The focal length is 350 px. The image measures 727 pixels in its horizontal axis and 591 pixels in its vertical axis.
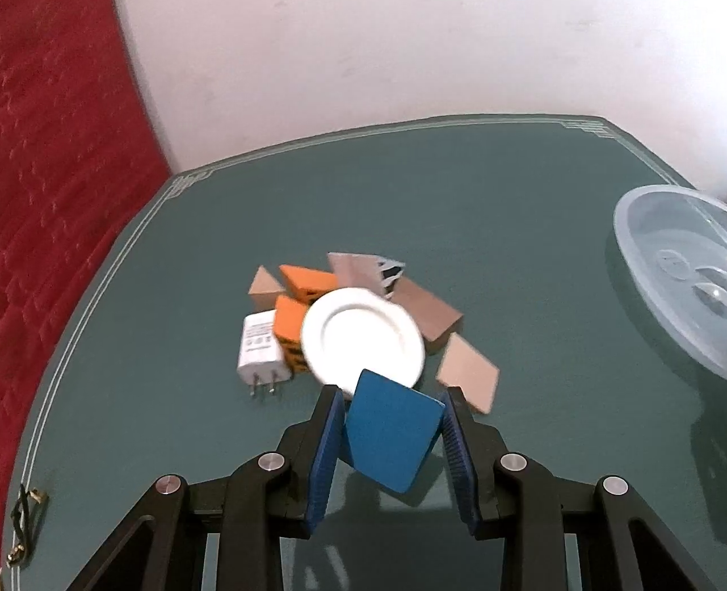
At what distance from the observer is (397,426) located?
0.097 meters

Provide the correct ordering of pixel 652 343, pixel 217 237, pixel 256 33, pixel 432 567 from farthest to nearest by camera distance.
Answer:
pixel 256 33
pixel 217 237
pixel 652 343
pixel 432 567

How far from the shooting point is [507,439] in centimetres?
15.6

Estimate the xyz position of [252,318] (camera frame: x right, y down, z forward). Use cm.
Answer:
(-7.3, 1.5, 22.2)

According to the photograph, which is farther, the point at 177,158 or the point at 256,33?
the point at 177,158

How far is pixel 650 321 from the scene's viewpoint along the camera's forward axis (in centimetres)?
17.9

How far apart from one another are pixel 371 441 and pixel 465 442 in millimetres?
31

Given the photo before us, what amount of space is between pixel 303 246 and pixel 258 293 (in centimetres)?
8.9

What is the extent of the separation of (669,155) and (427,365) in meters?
0.706

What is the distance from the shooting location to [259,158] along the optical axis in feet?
1.596

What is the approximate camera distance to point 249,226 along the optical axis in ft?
1.141

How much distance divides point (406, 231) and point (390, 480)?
0.227 metres

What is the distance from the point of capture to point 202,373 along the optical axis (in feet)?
0.734

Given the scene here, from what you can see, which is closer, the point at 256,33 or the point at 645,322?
the point at 645,322

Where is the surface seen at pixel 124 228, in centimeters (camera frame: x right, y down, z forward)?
(-36.0, -10.1, 43.0)

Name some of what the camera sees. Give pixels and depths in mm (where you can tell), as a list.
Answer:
- white saucer (364, 343): 182 mm
- white plug charger (261, 348): 202 mm
- clear plastic basin (690, 283)
- green table (190, 317): 267 mm
- blue block (392, 439): 96 mm

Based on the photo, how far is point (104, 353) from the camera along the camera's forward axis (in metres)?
0.260

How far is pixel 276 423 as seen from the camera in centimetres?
18.8
